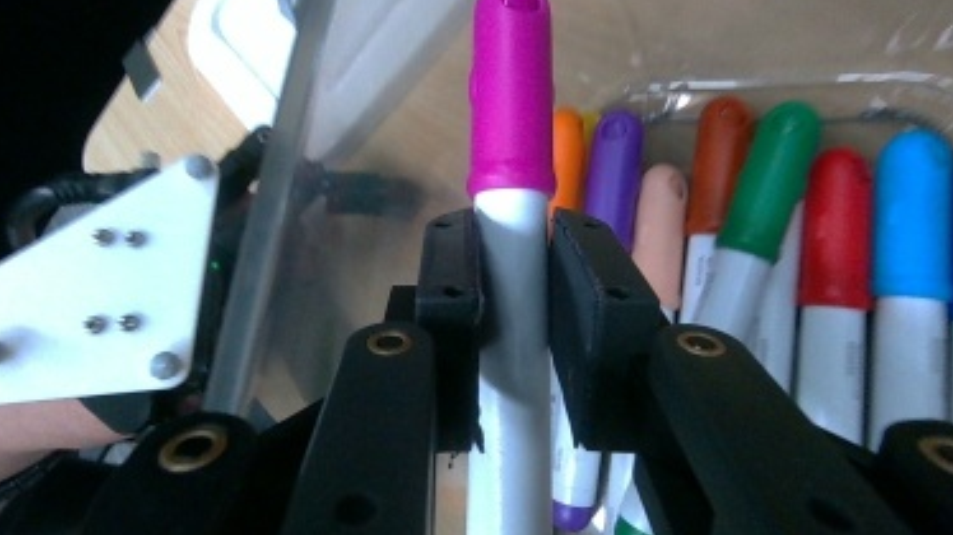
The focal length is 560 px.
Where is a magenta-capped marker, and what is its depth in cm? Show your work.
Pixel: (510, 92)
Edge pixels: (469, 83), (551, 85)
Span in the image = √((551 - 469)² + (85 - 83)²) = 82 px
Physical span ≈ 1.6 cm
Depth = focal length × physical span / span in the image = 560 × 1.6 / 82 = 10.9 cm
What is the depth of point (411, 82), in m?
0.264
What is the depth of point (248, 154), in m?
0.209
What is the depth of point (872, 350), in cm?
14.9
